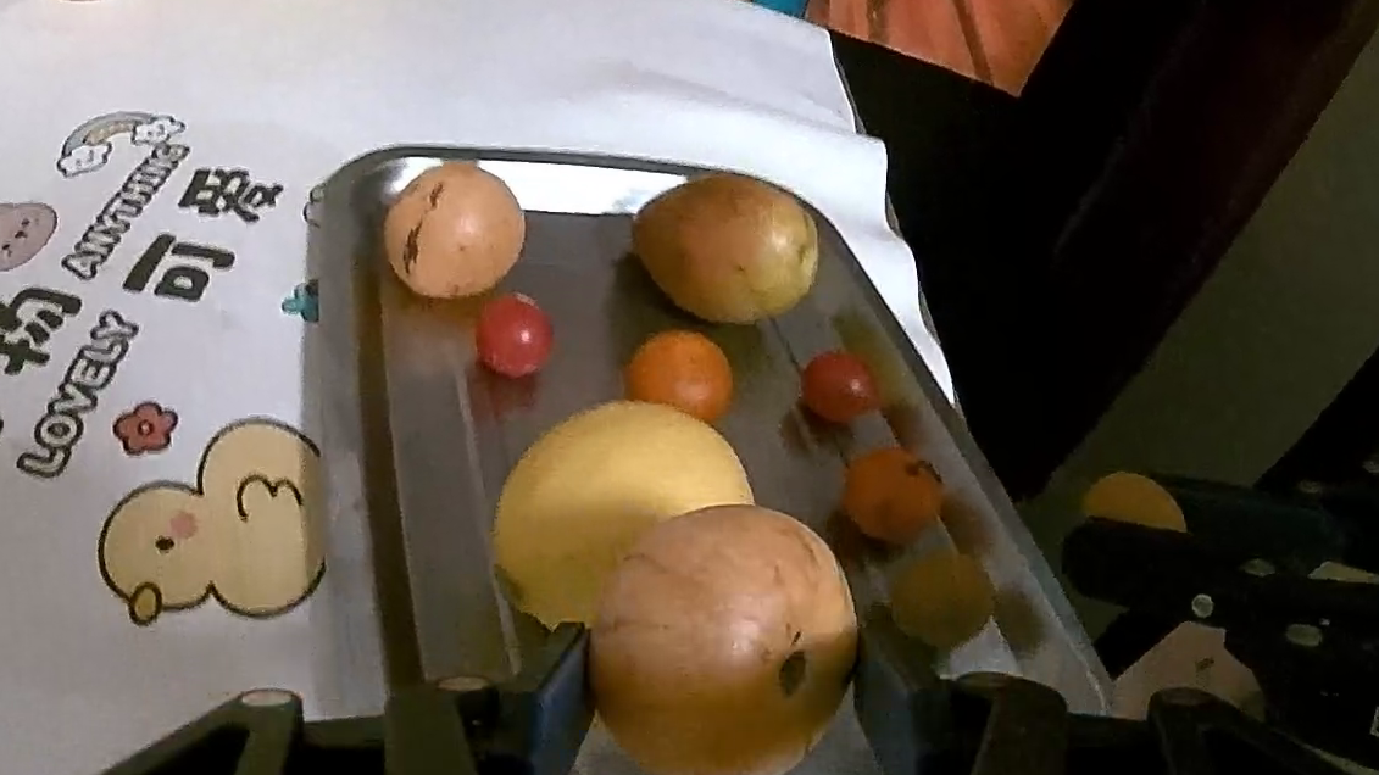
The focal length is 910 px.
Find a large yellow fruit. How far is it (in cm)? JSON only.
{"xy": [613, 489], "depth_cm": 19.2}
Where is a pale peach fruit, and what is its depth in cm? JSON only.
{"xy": [455, 229], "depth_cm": 27.3}
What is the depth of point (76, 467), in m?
0.196
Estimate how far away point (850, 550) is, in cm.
27.3
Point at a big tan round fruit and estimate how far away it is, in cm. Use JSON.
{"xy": [723, 641], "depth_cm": 13.2}
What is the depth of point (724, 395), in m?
0.279
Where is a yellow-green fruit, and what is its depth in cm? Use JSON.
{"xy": [726, 247], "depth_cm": 29.6}
